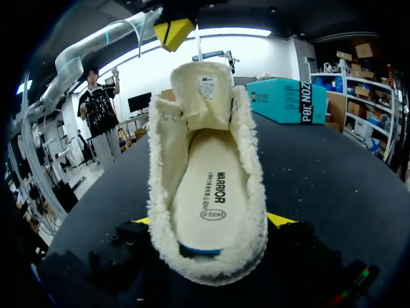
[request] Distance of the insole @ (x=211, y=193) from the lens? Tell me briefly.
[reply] Looks like 4 inches.
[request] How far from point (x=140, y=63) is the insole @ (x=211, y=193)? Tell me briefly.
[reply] Approximately 159 inches.
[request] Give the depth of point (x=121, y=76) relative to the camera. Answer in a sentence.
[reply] Its depth is about 97 inches.
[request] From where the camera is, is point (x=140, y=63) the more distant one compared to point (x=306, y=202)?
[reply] Yep
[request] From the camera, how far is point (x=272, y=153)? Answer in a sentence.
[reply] I'd estimate 8 inches.
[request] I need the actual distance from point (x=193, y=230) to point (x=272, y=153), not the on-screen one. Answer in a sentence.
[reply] They're about 7 inches apart.
